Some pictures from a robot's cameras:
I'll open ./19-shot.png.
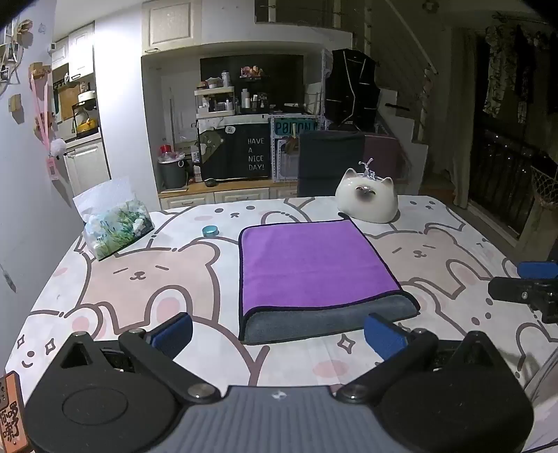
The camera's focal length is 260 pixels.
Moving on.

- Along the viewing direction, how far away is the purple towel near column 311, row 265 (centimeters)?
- 51.0cm
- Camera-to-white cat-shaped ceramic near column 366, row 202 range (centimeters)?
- 63.5cm
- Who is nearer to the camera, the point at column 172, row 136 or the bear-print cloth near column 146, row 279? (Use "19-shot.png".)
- The bear-print cloth near column 146, row 279
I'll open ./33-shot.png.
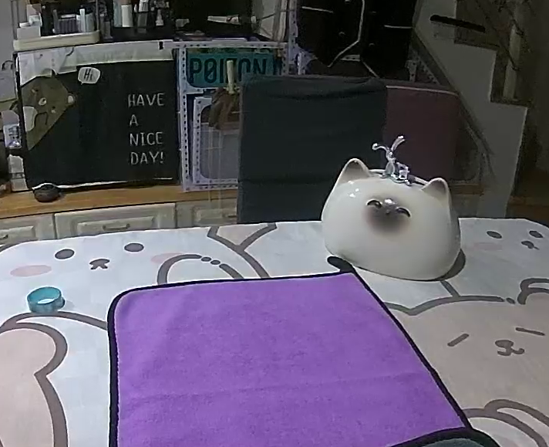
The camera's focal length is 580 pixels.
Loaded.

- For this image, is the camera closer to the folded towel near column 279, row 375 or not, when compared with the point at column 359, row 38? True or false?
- True
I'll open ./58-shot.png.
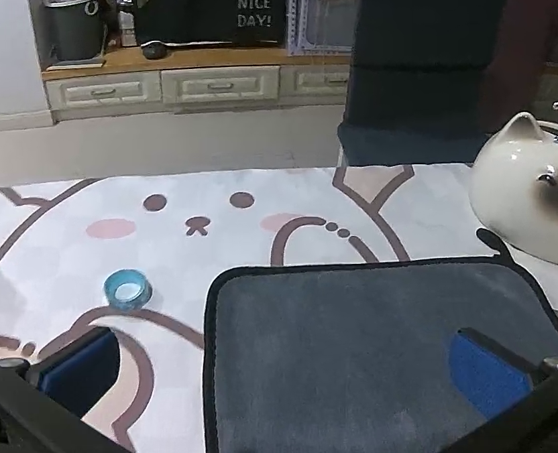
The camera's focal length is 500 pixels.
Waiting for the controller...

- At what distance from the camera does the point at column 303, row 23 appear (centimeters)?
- 189.6cm
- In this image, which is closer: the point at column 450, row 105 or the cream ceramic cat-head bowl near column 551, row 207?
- The cream ceramic cat-head bowl near column 551, row 207
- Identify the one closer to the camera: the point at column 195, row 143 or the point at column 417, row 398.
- The point at column 417, row 398
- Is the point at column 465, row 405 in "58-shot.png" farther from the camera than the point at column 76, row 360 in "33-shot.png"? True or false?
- False
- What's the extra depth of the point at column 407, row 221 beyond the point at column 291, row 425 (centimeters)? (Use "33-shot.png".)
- 23.0cm
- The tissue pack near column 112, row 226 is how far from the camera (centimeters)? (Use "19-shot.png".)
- 53.2cm
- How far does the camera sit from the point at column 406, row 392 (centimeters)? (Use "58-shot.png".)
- 33.7cm
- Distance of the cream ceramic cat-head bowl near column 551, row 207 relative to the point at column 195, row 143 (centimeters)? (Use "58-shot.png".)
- 161.6cm
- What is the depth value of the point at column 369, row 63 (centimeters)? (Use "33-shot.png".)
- 223.3cm
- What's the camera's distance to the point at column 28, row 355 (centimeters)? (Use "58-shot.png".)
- 35.8cm
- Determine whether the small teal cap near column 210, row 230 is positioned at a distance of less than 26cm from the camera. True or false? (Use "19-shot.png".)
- False
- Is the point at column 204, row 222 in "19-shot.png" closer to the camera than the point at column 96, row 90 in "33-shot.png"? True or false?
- True
